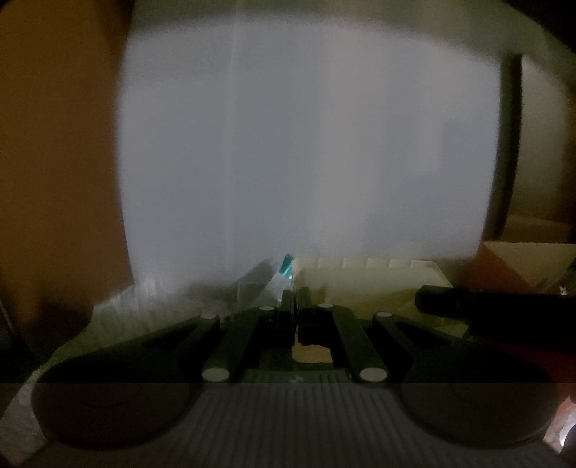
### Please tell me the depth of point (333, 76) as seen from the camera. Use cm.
20 centimetres.

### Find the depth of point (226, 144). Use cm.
23 centimetres.

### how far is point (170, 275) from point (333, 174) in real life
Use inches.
8 inches.

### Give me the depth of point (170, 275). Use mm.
283 millimetres.

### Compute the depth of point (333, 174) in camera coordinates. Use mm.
234 millimetres.

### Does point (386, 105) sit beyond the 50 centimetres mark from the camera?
No.

